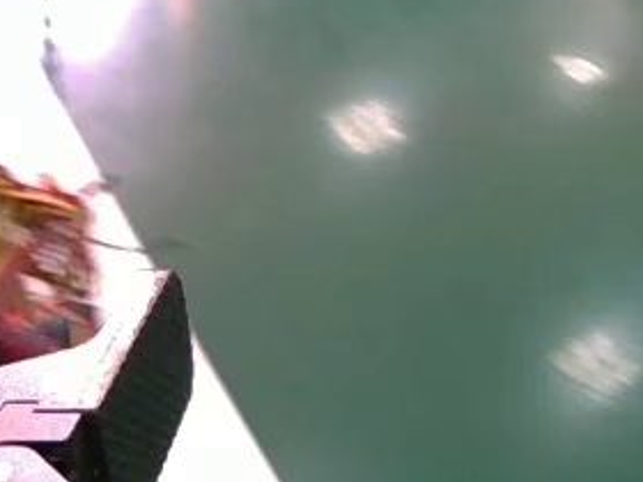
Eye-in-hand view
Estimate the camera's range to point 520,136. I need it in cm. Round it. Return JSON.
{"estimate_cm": 217}
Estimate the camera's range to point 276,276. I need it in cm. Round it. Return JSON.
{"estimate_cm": 177}
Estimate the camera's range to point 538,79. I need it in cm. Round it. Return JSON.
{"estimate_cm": 237}
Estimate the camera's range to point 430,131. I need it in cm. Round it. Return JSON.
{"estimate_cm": 215}
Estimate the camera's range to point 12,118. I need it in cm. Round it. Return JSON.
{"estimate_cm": 100}
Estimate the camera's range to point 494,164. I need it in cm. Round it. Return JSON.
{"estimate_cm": 210}
